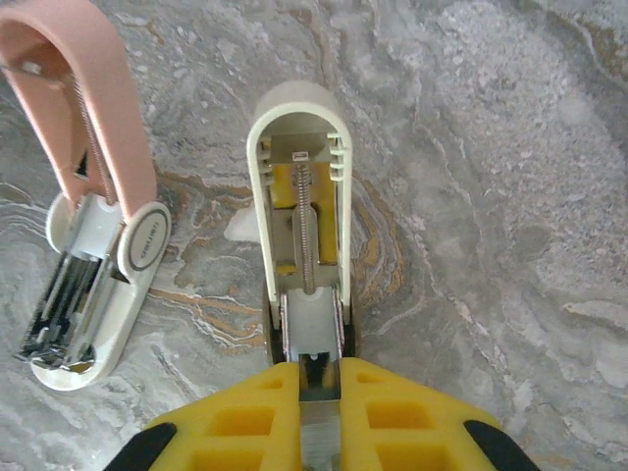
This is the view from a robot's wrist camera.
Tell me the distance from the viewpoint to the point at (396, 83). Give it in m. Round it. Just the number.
0.15
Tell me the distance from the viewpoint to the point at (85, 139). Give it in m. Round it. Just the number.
0.11
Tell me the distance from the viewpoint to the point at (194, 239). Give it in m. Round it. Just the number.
0.14
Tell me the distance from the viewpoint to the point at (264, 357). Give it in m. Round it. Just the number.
0.13
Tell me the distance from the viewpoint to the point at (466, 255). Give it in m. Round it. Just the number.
0.13
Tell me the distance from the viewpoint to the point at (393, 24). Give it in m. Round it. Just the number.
0.15
